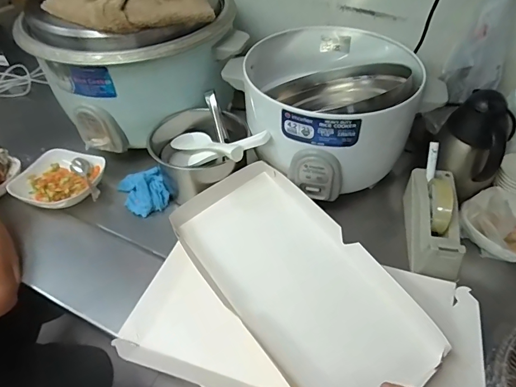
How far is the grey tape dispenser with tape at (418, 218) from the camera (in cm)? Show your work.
Endpoints: (423, 168), (435, 277)
Physical size: about 19.7 cm
Size in the image = sqrt((435 - 423)^2 + (277 - 168)^2) = 110 px
Focal length: about 380 px
Depth = focal length * physical size / size in the image = 380 * 19.7 / 110 = 68.1 cm
